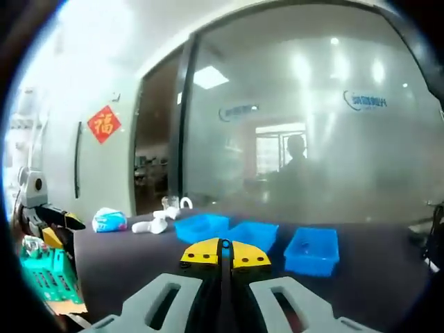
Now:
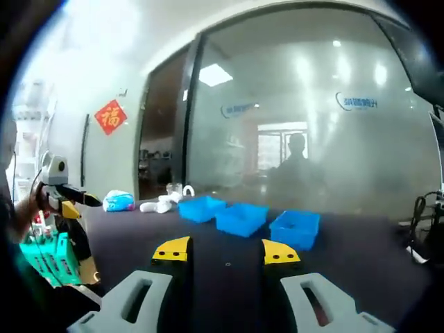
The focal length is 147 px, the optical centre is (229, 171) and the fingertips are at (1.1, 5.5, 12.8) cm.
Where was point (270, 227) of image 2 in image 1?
[285, 254]
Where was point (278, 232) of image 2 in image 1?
[293, 260]
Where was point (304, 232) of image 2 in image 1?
[322, 257]
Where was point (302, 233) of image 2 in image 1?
[321, 259]
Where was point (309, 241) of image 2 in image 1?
[328, 267]
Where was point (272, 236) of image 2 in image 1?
[285, 263]
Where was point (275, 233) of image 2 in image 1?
[291, 262]
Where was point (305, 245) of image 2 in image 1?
[324, 272]
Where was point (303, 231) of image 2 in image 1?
[321, 255]
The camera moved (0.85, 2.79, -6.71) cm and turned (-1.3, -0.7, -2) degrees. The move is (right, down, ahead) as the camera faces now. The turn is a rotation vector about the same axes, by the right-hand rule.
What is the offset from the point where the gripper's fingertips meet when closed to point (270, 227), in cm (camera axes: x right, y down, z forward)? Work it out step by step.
In image 1: (285, 254)
Lens distortion: too large to triangulate
Estimated depth: about 33.3 cm
Right of the camera: about 10.2 cm
Down from the camera: about 13.7 cm
From the fingertips = (right, down, depth) - fingertips = (10.2, 13.7, 33.3) - (1.1, 5.5, 12.8) = (9.1, 8.2, 20.5) cm
Between the fingers? no
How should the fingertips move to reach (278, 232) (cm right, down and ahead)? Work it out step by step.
In image 1: (293, 260)
Lens distortion: too large to triangulate
Estimated depth: about 31.8 cm
Right of the camera: about 11.8 cm
Down from the camera: about 14.6 cm
From the fingertips = (right, down, depth) - fingertips = (11.8, 14.6, 31.8) - (1.1, 5.5, 12.8) = (10.7, 9.1, 19.0) cm
Between the fingers? no
